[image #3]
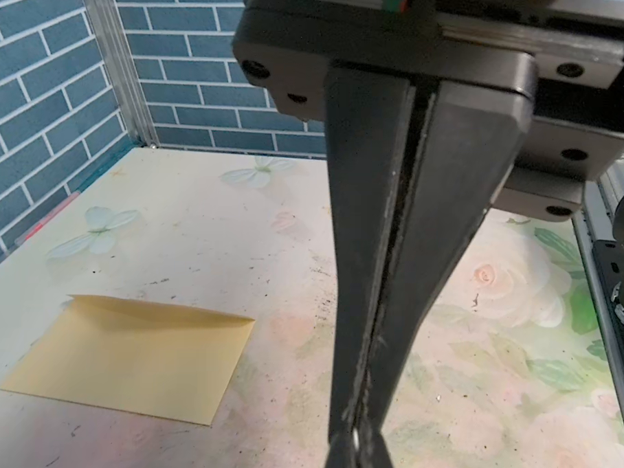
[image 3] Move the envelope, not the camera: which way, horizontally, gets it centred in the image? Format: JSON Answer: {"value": "right"}
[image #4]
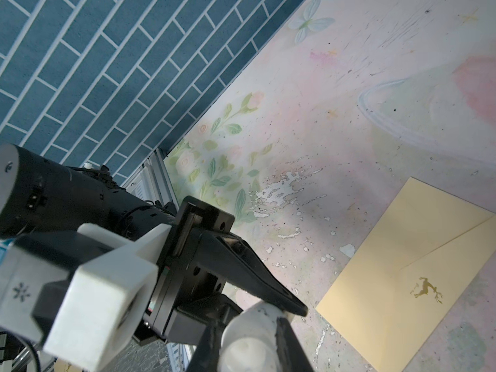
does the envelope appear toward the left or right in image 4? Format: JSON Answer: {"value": "right"}
